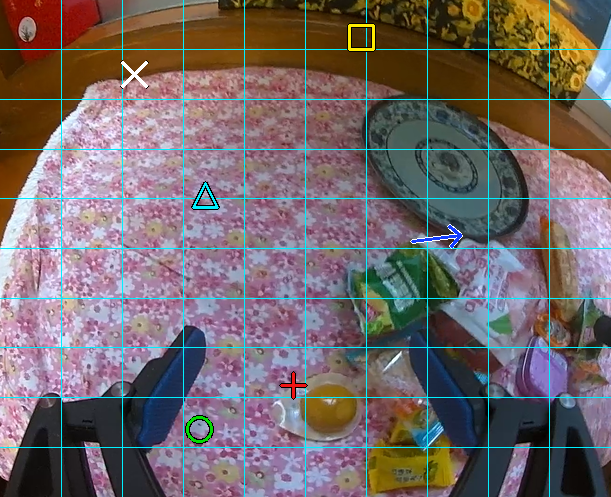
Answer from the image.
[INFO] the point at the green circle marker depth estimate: 12 cm
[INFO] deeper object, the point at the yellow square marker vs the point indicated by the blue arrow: the point at the yellow square marker
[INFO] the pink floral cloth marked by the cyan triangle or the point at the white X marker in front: the pink floral cloth marked by the cyan triangle
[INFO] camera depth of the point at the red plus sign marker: 14 cm
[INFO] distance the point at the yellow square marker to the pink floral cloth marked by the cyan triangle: 21 cm
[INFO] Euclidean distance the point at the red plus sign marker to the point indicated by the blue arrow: 15 cm
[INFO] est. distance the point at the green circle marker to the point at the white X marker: 35 cm
